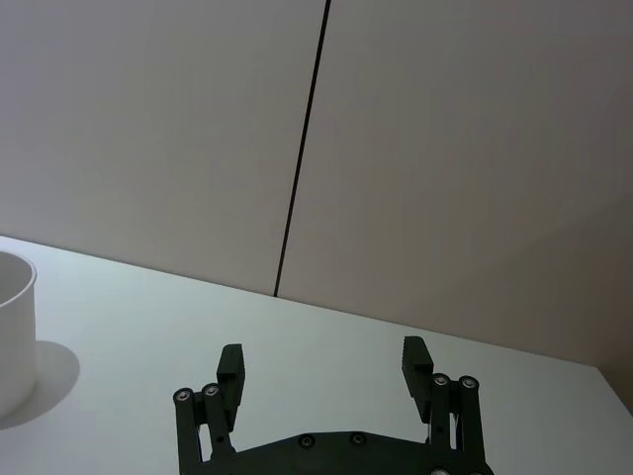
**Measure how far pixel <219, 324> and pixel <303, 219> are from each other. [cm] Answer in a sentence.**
The actual distance between pixel <219, 324> and pixel <303, 219> is close to 15.4 centimetres.

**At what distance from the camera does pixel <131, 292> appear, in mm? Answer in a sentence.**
The distance between the lens and pixel <131, 292> is 462 millimetres.

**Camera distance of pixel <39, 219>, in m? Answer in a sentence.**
Relative to the camera, pixel <39, 219> sits at a depth of 0.488 metres.

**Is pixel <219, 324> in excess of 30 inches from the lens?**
No.

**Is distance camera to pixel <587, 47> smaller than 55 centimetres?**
Yes.

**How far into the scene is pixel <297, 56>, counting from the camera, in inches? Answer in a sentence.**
The camera is separated from pixel <297, 56> by 14.5 inches.

